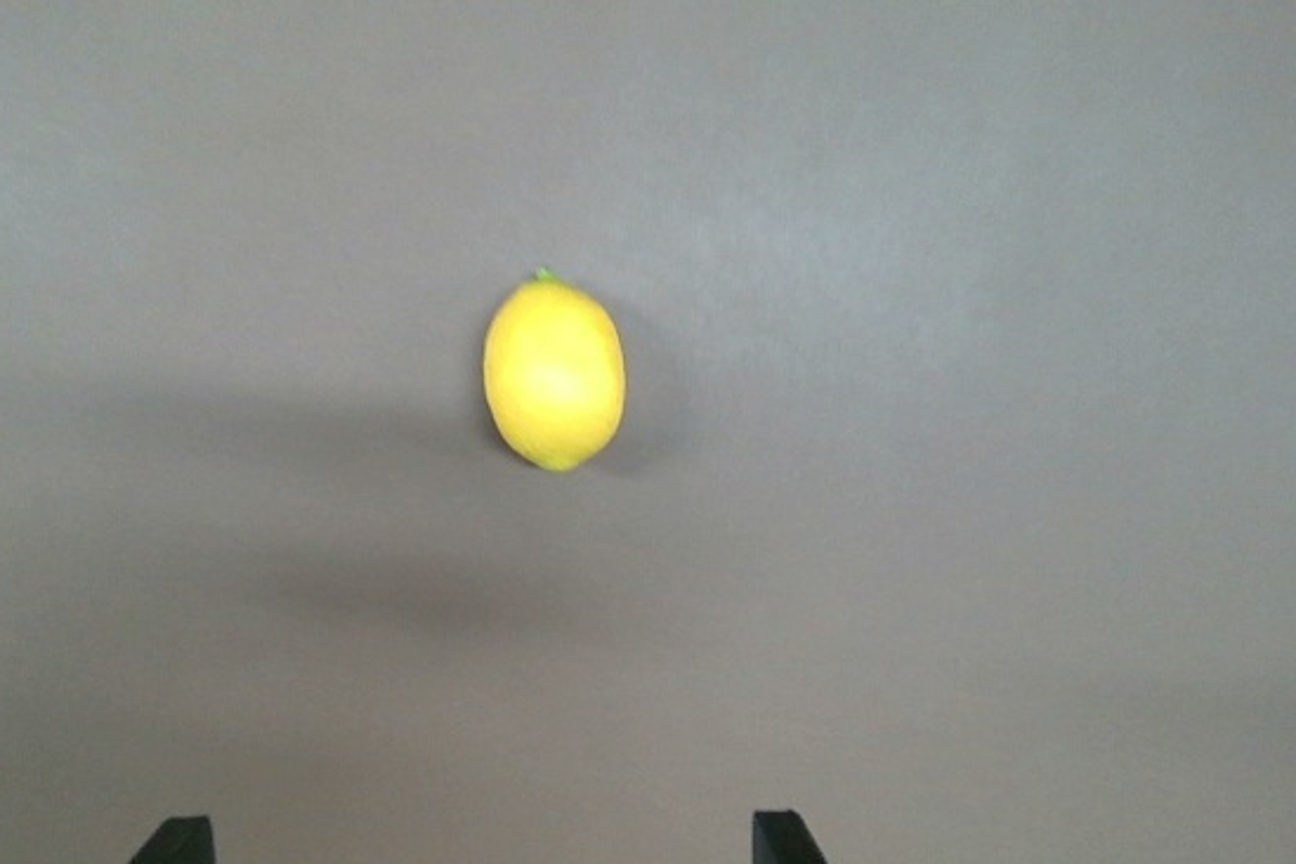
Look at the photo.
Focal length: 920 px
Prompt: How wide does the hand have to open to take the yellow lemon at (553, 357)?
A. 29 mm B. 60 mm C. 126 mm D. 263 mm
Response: B. 60 mm

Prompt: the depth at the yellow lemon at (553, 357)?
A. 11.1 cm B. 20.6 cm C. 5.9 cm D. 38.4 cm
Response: D. 38.4 cm

